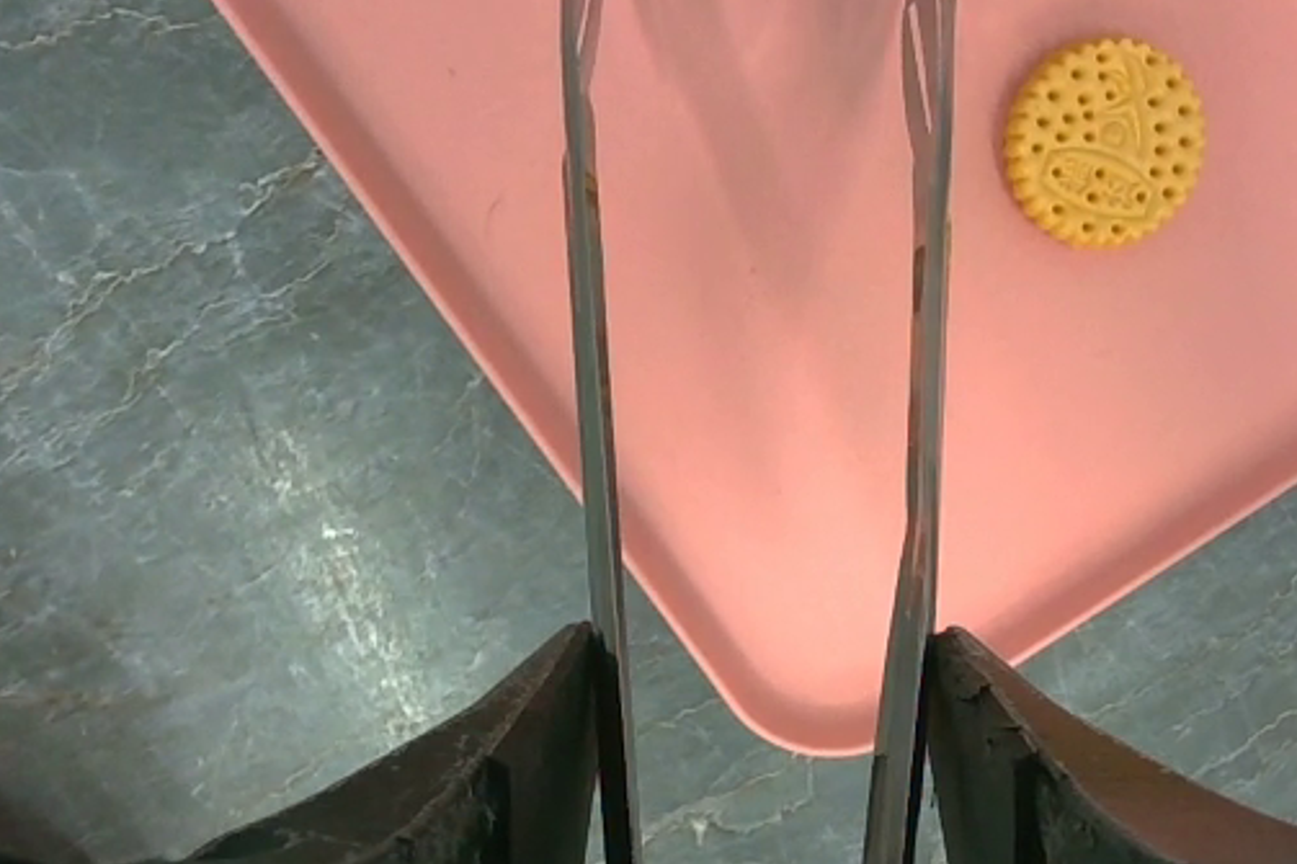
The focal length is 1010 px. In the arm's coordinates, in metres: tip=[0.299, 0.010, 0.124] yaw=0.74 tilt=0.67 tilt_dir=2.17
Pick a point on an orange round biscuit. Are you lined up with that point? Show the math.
Orange round biscuit: at (1104, 130)
Where the gripper would land, going straight down: (717, 504)
Error right in the image ≈ 0.092 m
Error up in the image ≈ 0.089 m
Image right, in the arm's axes = (cos(yaw), sin(yaw)) = (cos(0.74), sin(0.74)) = (0.738, 0.674)
Image up, in the arm's axes = (-sin(yaw), cos(yaw)) = (-0.674, 0.738)
Move = error right * image right + error up * image up = 0.092 * (0.738, 0.674) + 0.089 * (-0.674, 0.738) = (0.008, 0.128) m
Target = tip + move = (0.299, 0.010) + (0.008, 0.128) = (0.307, 0.138) m
Length of the move = sqrt(0.008^2 + 0.128^2) = 0.128 m
Lined up (within 0.02 m)? 0.128 >= 0.02, so no
